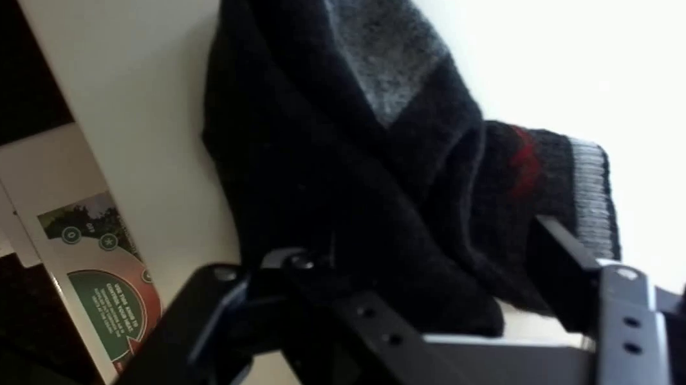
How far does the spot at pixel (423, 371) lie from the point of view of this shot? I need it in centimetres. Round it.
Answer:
Around 8 cm
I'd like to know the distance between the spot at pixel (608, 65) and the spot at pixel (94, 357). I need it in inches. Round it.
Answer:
Around 15 in
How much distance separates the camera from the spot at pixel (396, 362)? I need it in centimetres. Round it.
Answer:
Around 8 cm
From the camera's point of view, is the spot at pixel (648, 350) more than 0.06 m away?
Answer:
Yes
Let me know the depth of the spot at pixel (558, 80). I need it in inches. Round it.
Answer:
Around 7 in
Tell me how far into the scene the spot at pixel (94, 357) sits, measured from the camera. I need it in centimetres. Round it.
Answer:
Around 35 cm
